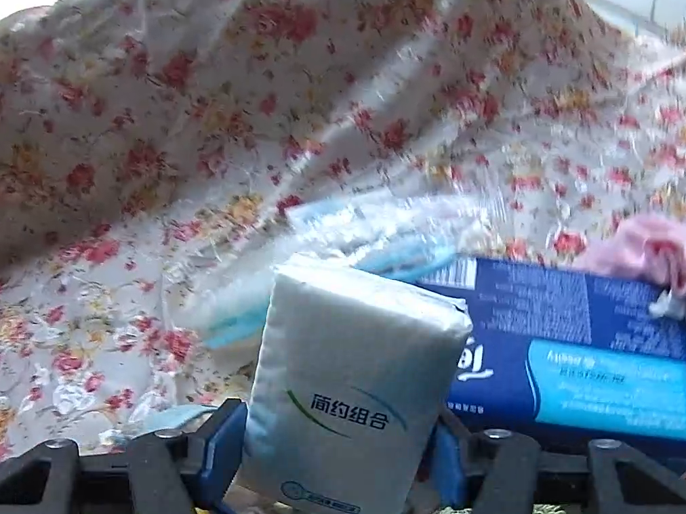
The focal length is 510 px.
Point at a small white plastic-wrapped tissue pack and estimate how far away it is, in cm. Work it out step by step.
Pixel: (352, 387)
Opposite edges: (258, 365), (433, 426)
Apparent size = √((433 - 258)² + (426 - 365)²) = 185 px
Real size ≈ 4.4 cm
Depth = focal length × real size / apparent size = 510 × 4.4 / 185 = 12.1 cm
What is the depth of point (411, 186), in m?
0.364
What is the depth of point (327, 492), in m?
0.123
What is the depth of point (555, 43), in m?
0.434
